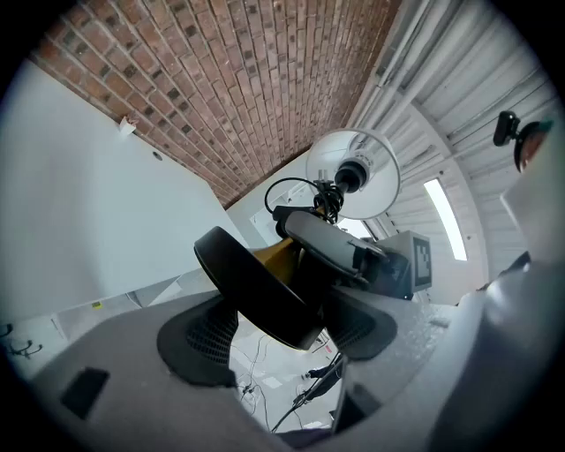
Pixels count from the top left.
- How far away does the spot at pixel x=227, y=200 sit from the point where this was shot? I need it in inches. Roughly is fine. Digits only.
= 53
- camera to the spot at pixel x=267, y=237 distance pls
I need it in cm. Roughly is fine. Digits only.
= 154
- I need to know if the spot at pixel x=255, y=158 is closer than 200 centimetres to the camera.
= yes
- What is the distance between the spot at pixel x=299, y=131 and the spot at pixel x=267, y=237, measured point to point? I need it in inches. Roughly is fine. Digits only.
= 46
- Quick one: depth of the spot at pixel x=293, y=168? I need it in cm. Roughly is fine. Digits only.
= 141
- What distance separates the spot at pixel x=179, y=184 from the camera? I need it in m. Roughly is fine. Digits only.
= 0.52
